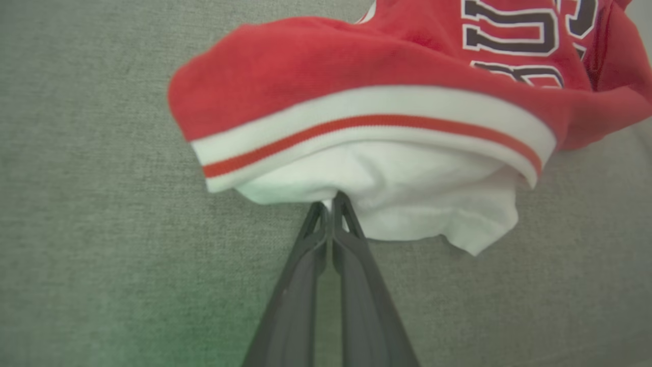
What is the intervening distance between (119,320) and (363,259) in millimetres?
87

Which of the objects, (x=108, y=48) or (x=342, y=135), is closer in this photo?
(x=342, y=135)

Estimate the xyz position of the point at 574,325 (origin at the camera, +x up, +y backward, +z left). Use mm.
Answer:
(-66, -115, -126)

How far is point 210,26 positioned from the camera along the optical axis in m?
0.13

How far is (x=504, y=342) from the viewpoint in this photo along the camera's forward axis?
0.10m

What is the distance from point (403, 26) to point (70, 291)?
6.73 inches

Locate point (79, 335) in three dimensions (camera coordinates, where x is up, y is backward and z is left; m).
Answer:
(-0.048, -0.078, 0.083)

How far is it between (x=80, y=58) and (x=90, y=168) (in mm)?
62

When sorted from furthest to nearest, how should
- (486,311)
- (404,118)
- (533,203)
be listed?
(533,203) > (486,311) > (404,118)

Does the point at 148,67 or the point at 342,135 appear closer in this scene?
the point at 342,135

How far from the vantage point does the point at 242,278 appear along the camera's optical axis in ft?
0.31

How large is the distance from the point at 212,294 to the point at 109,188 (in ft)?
0.19

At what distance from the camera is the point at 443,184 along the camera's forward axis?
0.10m

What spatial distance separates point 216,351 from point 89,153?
9.2cm

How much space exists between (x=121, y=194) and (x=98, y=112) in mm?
41

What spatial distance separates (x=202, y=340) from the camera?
8.5cm

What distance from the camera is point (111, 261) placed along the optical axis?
8.5 centimetres

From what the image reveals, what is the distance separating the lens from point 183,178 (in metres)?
0.10

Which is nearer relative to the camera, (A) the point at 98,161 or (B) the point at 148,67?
(A) the point at 98,161

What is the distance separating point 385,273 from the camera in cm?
10.3

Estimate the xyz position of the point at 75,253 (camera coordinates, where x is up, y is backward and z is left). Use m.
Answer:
(-0.021, -0.083, 0.089)

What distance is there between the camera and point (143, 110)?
0.10 meters

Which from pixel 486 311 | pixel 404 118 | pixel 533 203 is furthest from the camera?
pixel 533 203
